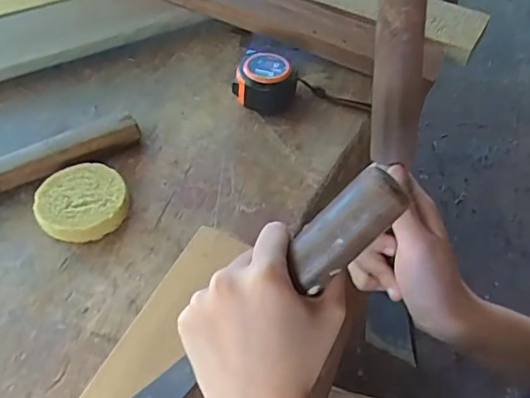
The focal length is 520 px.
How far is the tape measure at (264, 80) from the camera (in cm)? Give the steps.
Edge pixels: (232, 84), (296, 84)
Actual size ≈ 6.9 cm
Size in pixels = 296 - 232 = 64 px
Distance = focal length * actual size / size in pixels = 520 * 6.9 / 64 = 56.1 cm
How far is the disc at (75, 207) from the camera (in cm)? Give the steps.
Edge pixels: (33, 203), (129, 202)
Actual size ≈ 8.6 cm
Size in pixels = sqrt((129 - 33)^2 + (203 - 202)^2) = 96 px
Distance = focal length * actual size / size in pixels = 520 * 8.6 / 96 = 46.6 cm
